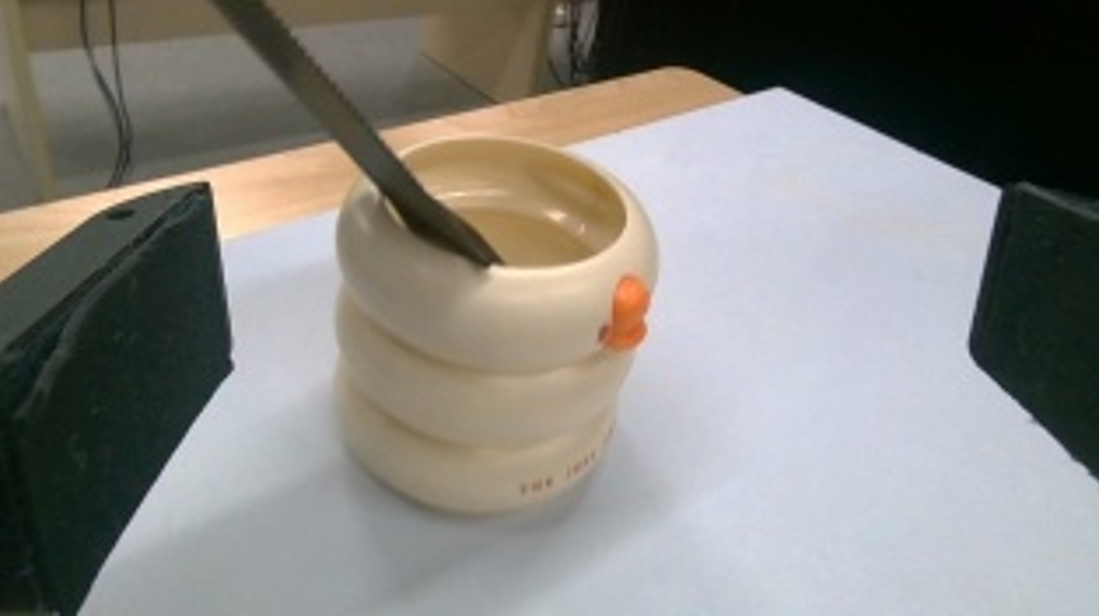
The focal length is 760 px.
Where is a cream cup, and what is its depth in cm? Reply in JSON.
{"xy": [495, 355], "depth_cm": 21.3}
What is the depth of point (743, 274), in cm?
39.7
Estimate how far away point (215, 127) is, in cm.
187.8
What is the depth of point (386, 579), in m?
0.231
